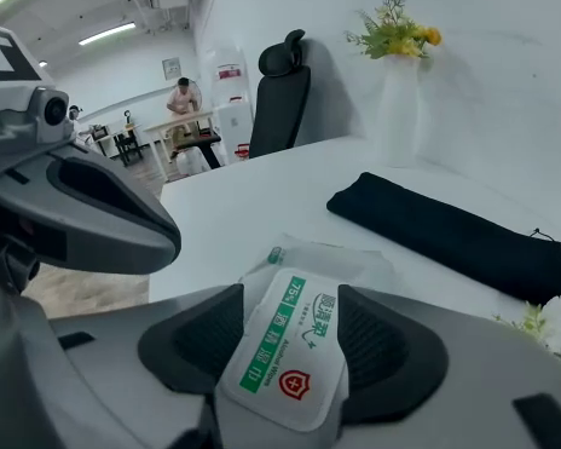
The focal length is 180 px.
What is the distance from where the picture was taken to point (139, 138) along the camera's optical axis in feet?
11.94

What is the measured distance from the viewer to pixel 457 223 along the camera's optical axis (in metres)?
0.19

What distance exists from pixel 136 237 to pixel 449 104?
550 mm

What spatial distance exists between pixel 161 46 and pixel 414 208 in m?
5.55

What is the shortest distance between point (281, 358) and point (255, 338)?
0.02 meters

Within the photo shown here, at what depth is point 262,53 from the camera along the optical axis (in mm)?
627

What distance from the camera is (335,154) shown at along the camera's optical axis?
448mm

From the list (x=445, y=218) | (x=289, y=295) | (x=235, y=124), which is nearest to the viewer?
(x=289, y=295)

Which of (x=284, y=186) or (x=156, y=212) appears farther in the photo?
(x=284, y=186)

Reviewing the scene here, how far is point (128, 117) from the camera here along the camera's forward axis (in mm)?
3267

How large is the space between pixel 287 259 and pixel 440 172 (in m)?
0.42

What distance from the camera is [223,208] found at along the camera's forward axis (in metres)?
0.32

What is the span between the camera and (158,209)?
0.11m

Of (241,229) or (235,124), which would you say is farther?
(235,124)

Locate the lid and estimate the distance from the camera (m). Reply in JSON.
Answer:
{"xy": [291, 318], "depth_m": 0.117}

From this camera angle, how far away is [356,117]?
1.701 ft

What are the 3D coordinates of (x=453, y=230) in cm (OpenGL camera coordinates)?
(22.6, -1.6, -18.5)

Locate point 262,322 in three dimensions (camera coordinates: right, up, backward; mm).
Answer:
(-12, -66, -118)
